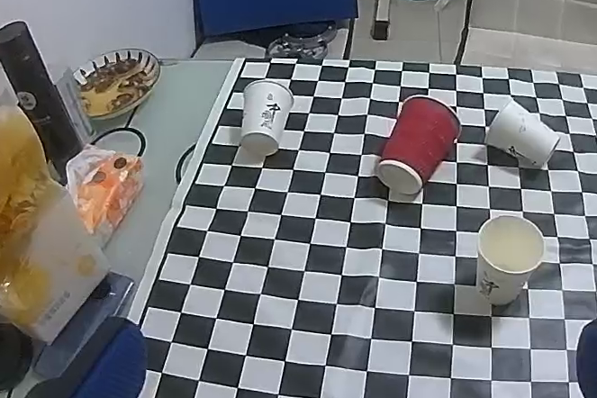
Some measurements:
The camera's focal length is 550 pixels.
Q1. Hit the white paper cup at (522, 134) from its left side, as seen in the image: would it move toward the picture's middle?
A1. no

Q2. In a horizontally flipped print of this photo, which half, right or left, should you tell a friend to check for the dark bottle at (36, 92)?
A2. right

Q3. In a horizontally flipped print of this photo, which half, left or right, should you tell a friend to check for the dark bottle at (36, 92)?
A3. right

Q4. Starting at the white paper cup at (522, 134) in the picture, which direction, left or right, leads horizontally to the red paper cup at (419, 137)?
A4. left

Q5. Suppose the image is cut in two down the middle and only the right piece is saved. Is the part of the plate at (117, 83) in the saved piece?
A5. no

